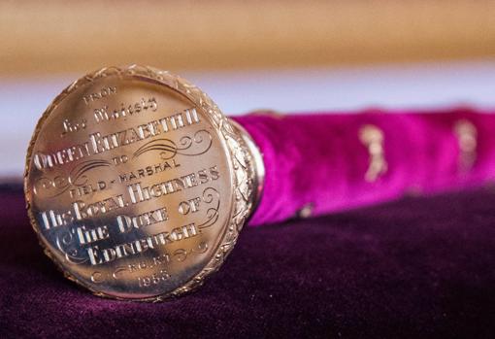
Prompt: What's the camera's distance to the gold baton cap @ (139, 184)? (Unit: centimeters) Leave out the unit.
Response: 20.7

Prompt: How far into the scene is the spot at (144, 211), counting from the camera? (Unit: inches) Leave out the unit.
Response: 8.2

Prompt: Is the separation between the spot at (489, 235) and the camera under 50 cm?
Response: Yep.

